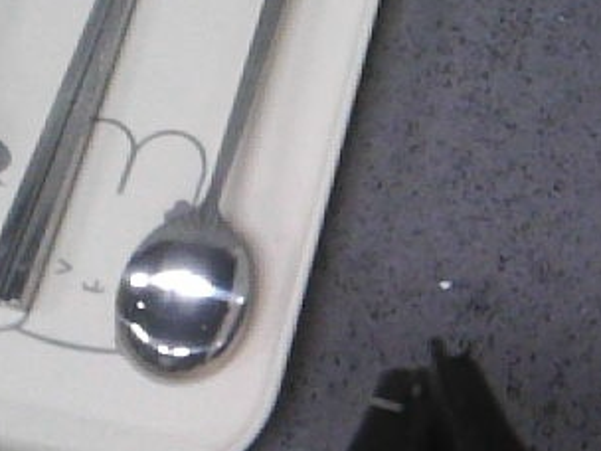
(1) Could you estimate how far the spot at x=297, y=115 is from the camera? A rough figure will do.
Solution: 12 in
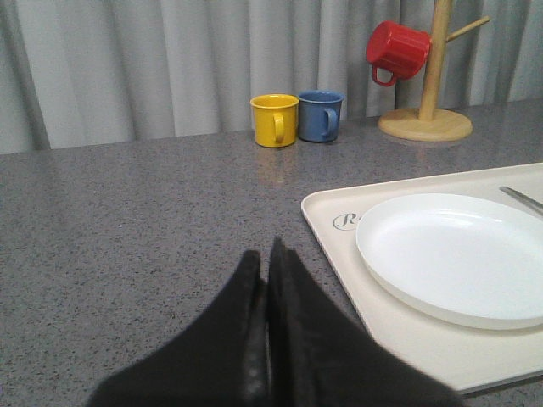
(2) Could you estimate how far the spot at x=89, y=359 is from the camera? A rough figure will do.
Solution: 12 in
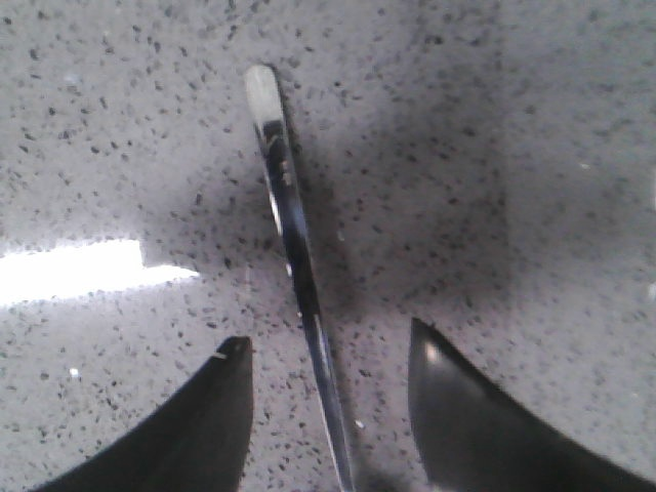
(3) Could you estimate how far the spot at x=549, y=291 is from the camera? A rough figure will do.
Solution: 6 in
